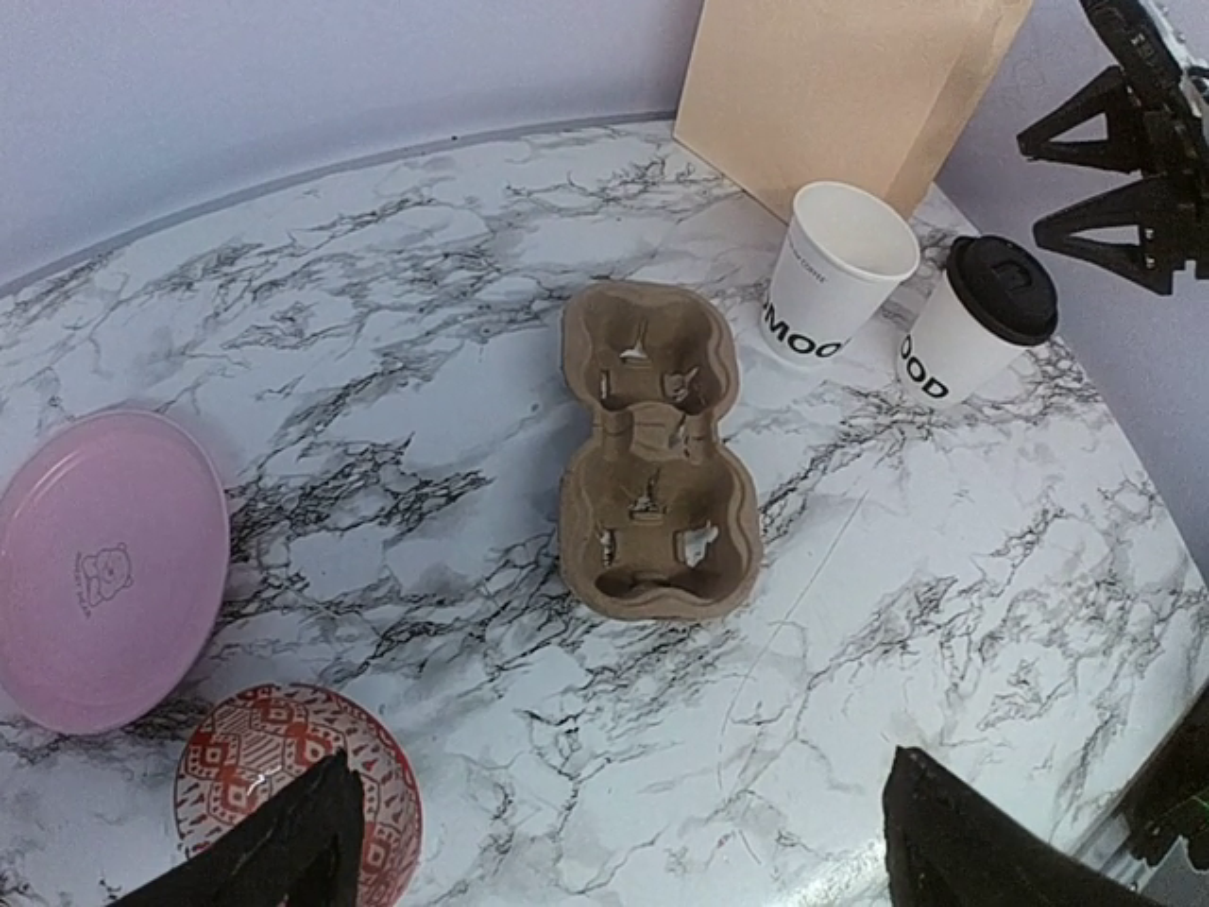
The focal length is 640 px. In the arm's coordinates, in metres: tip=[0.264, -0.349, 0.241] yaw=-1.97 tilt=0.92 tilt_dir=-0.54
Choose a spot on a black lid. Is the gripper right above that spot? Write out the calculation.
Black lid: at (1005, 288)
Where the gripper would land: (546, 780)
Gap right in the image ≈ 0.267 m
Gap up in the image ≈ 0.258 m
Image right, in the arm's axes = (cos(yaw), sin(yaw)) = (cos(-1.97), sin(-1.97)) = (-0.389, -0.921)
Image up, in the arm's axes = (-sin(yaw), cos(yaw)) = (0.921, -0.389)
Move = gap right * image right + gap up * image up = 0.267 * (-0.389, -0.921) + 0.258 * (0.921, -0.389) = (0.134, -0.346) m
New position = tip + move = (0.264, -0.349) + (0.134, -0.346) = (0.398, -0.695) m
Distance to move = sqrt(0.134^2 + (-0.346)^2) = 0.371 m
Lined up (within 0.02 m)? 0.371 >= 0.02, so no
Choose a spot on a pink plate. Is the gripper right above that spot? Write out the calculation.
Pink plate: at (116, 537)
Where the gripper would land: (546, 780)
Gap right in the image ≈ -0.271 m
Gap up in the image ≈ 0.110 m
Image right, in the arm's axes = (cos(yaw), sin(yaw)) = (cos(-1.97), sin(-1.97)) = (-0.389, -0.921)
Image up, in the arm's axes = (-sin(yaw), cos(yaw)) = (0.921, -0.389)
Move = gap right * image right + gap up * image up = -0.271 * (-0.389, -0.921) + 0.110 * (0.921, -0.389) = (0.207, 0.207) m
New position = tip + move = (0.264, -0.349) + (0.207, 0.207) = (0.471, -0.142) m
Distance to move = sqrt(0.207^2 + 0.207^2) = 0.293 m
Lined up (within 0.02 m)? 0.293 >= 0.02, so no
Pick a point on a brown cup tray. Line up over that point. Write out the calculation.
Brown cup tray: at (662, 509)
Where the gripper would land: (546, 780)
Gap right in the image ≈ 0.064 m
Gap up in the image ≈ 0.153 m
Image right, in the arm's axes = (cos(yaw), sin(yaw)) = (cos(-1.97), sin(-1.97)) = (-0.389, -0.921)
Image up, in the arm's axes = (-sin(yaw), cos(yaw)) = (0.921, -0.389)
Move = gap right * image right + gap up * image up = 0.064 * (-0.389, -0.921) + 0.153 * (0.921, -0.389) = (0.116, -0.118) m
New position = tip + move = (0.264, -0.349) + (0.116, -0.118) = (0.380, -0.467) m
Distance to move = sqrt(0.116^2 + (-0.118)^2) = 0.165 m
Lined up to begin with (within 0.02 m)? 0.165 >= 0.02, so no
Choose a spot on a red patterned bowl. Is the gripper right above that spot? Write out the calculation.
Red patterned bowl: at (267, 735)
Where the gripper would land: (546, 780)
Gap right in the image ≈ -0.140 m
Gap up in the image ≈ 0.010 m
Image right, in the arm's axes = (cos(yaw), sin(yaw)) = (cos(-1.97), sin(-1.97)) = (-0.389, -0.921)
Image up, in the arm's axes = (-sin(yaw), cos(yaw)) = (0.921, -0.389)
Move = gap right * image right + gap up * image up = -0.140 * (-0.389, -0.921) + 0.010 * (0.921, -0.389) = (0.064, 0.125) m
New position = tip + move = (0.264, -0.349) + (0.064, 0.125) = (0.328, -0.224) m
Distance to move = sqrt(0.064^2 + 0.125^2) = 0.140 m
Lined up (within 0.02 m)? 0.140 >= 0.02, so no
